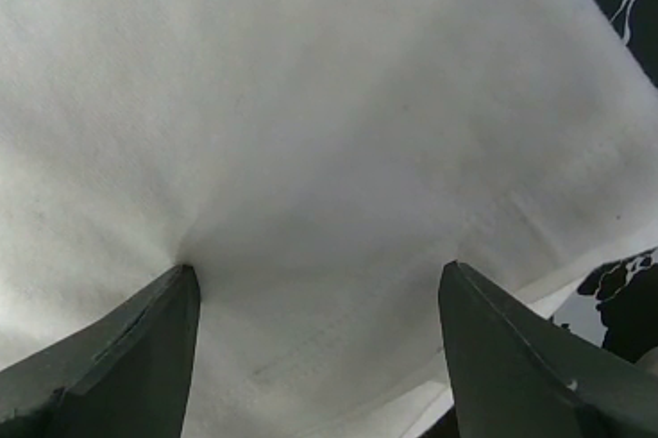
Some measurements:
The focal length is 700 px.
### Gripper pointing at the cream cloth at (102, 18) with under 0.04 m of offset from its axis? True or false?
False.

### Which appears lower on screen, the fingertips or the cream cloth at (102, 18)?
The fingertips.

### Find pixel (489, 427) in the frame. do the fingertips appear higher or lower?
Higher.

